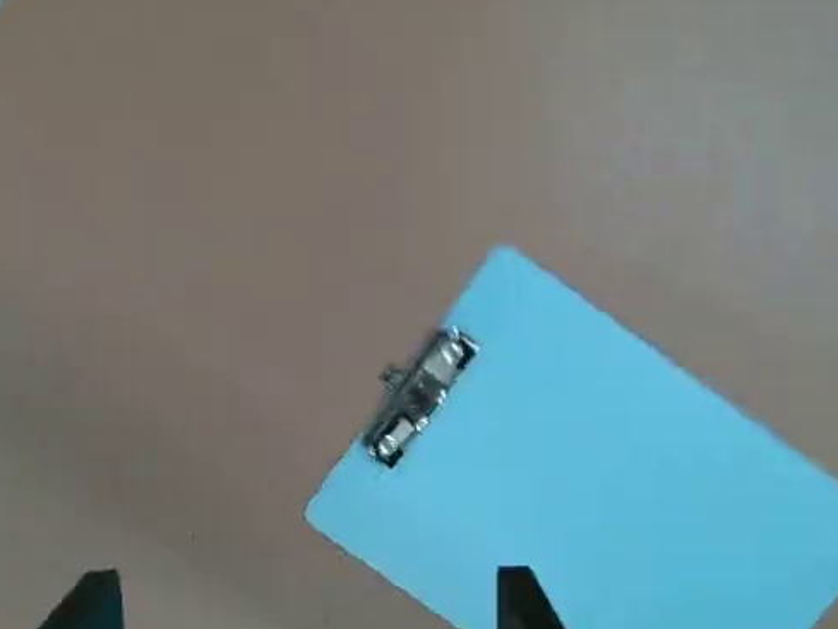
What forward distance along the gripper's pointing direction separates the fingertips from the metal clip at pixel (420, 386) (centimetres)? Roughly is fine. 26
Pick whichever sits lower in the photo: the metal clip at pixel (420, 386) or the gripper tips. the gripper tips
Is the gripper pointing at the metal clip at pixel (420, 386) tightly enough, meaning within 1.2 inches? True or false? false
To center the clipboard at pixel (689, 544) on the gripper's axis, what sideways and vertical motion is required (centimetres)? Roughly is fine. 22 to the right and 10 down
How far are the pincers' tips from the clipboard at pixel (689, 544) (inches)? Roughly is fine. 14
